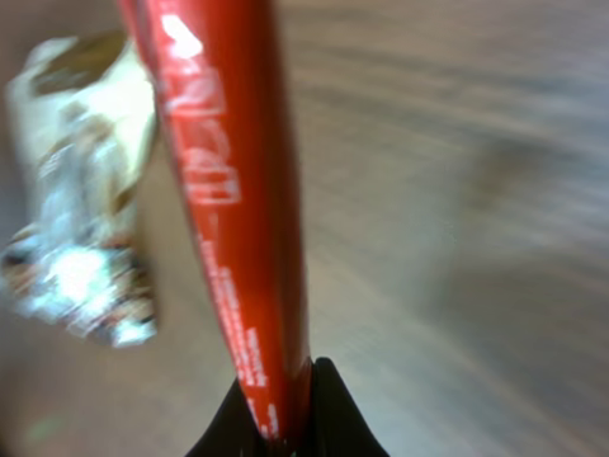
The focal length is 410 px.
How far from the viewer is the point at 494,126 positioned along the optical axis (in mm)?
178

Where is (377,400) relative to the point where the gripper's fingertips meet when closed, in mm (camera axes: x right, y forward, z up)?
(40, 117, -54)

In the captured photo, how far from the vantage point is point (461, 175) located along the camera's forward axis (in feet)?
0.610

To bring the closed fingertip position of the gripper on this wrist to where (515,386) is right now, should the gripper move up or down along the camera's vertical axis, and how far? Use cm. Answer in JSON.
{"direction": "down", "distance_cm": 3.5}

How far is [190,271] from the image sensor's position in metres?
0.267

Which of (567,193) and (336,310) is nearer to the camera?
(567,193)

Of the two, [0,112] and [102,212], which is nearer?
[102,212]

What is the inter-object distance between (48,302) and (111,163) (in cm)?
11.8

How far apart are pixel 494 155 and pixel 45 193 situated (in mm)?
295

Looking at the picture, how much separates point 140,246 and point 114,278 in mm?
28

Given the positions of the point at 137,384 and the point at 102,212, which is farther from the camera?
the point at 137,384

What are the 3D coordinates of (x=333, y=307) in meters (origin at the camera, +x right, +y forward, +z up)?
(0.015, 0.220, -0.042)

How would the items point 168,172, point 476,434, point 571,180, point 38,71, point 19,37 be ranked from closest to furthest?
1. point 571,180
2. point 476,434
3. point 168,172
4. point 38,71
5. point 19,37

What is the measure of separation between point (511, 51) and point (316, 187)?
10.7cm

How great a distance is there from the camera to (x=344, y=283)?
21.6 cm

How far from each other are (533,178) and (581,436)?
108 millimetres

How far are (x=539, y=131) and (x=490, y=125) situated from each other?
0.019m

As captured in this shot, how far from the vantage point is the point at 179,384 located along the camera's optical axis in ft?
0.914

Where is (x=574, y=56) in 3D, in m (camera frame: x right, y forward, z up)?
(0.107, 0.163, 0.068)

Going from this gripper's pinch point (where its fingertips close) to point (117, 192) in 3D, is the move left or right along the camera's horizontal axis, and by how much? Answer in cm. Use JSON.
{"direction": "left", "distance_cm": 12.7}

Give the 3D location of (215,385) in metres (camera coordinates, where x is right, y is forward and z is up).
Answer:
(-0.058, 0.263, -0.101)

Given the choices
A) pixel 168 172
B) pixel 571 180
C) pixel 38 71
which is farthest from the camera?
pixel 38 71

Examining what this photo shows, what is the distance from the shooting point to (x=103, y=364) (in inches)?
12.49

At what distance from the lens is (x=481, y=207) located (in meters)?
0.183

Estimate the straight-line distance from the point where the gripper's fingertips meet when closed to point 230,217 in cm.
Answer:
5.7

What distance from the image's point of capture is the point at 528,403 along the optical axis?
17.9cm

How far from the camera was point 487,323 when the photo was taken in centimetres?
18.4
